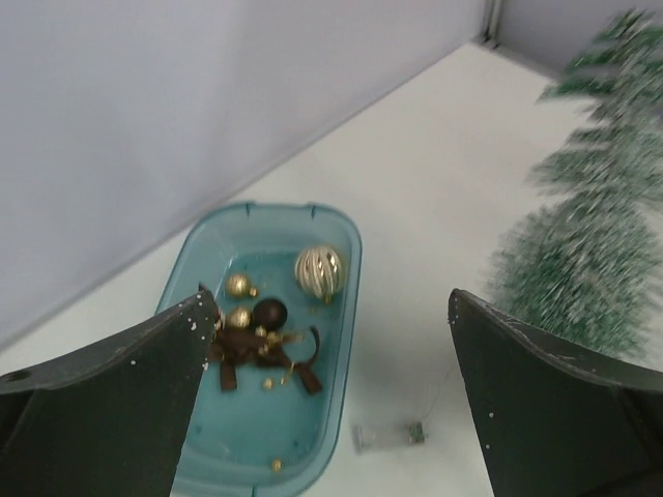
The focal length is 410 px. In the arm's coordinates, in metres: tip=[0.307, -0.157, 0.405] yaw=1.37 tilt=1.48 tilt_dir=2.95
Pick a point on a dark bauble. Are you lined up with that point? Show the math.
Dark bauble: at (270, 313)
Going straight down, the gripper lands at: (382, 454)
Offset right in the picture ≈ -0.133 m
Offset up in the picture ≈ 0.167 m
Picture right, in the arm's axes = (cos(yaw), sin(yaw)) = (cos(1.37), sin(1.37)) = (0.199, 0.980)
Picture up, in the arm's axes = (-sin(yaw), cos(yaw)) = (-0.980, 0.199)
Move = offset right × picture right + offset up × picture up = -0.133 × (0.199, 0.980) + 0.167 × (-0.980, 0.199) = (-0.190, -0.097) m
Goal = tip + move = (0.307, -0.157) + (-0.190, -0.097) = (0.117, -0.254) m
Distance to move = √((-0.190)² + (-0.097)²) = 0.213 m
Lined up (within 0.02 m)? 0.213 ≥ 0.02, so no
